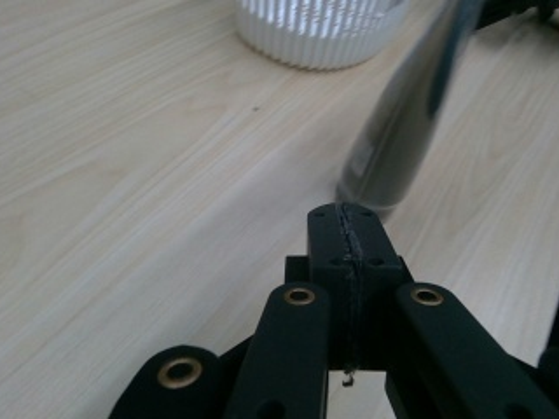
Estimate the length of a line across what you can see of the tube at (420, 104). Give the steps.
Physical size ≈ 2.5 cm
Edge pixels: (387, 88), (440, 114)
Apparent size = sqrt((440 - 387)^2 + (114 - 88)^2) = 59 px
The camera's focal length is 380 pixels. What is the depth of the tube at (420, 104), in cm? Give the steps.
Distance from the camera = focal length * physical size / apparent size = 380 * 2.5 / 59 = 16.1 cm
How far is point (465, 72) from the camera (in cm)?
32.5
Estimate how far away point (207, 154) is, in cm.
23.1
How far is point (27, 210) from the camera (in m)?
0.19
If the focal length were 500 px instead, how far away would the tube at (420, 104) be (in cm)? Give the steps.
Distance from the camera = focal length * physical size / apparent size = 500 * 2.5 / 59 = 21.2 cm
